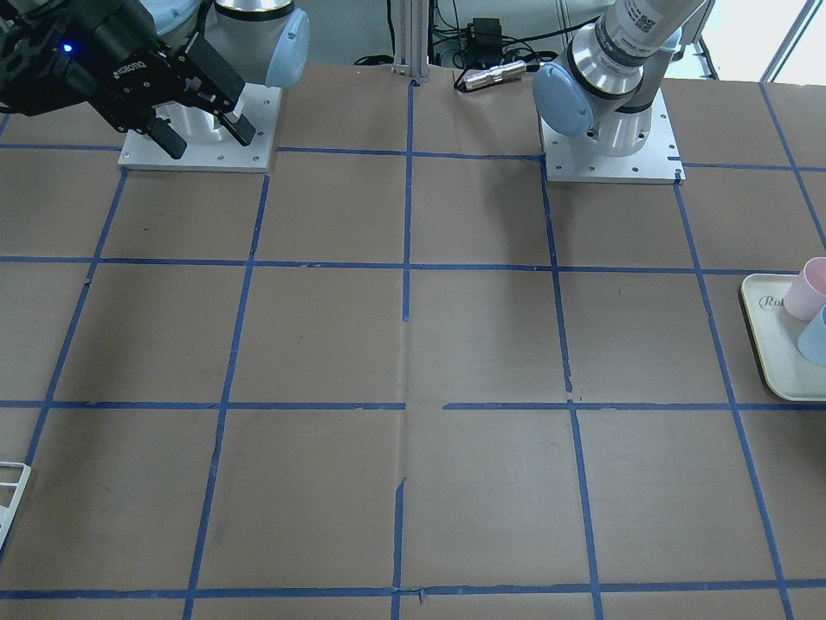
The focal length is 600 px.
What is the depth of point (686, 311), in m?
0.95
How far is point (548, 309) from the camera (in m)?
0.94
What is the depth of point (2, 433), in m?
0.81
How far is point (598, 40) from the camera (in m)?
0.82
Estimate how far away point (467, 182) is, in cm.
106.4
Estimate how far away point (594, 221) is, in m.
1.04
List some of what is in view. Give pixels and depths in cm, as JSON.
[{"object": "black power adapter", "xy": [487, 32], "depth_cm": 227.5}, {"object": "silver metal cylinder connector", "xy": [513, 71], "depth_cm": 119.9}, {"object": "pink plastic cup", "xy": [822, 280], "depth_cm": 93.4}, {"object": "aluminium frame post", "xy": [410, 16], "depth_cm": 108.8}]
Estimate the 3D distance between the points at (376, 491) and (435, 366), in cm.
19.7
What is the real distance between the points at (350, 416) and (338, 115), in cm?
60.2
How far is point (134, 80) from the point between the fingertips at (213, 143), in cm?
8.7
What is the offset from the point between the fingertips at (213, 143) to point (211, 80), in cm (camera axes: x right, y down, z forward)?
3.4, -2.5, -9.0
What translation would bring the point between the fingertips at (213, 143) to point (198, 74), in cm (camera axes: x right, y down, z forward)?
2.5, -2.8, -9.4
